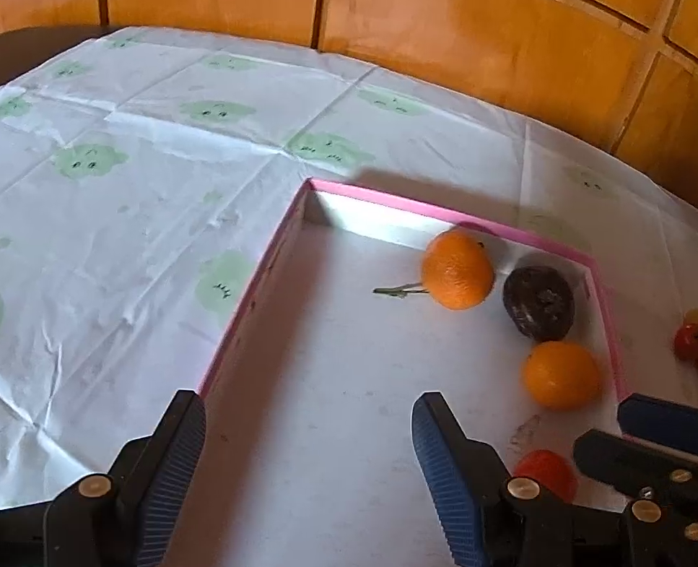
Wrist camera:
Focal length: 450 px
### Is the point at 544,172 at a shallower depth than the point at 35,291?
No

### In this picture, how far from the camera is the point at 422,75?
48.4 cm

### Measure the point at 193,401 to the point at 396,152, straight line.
28.2 cm

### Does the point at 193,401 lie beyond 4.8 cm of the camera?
Yes

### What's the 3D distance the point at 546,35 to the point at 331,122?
27.6 cm

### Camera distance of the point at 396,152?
34.0 cm

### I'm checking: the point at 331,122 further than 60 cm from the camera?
No

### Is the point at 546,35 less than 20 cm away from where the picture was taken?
No

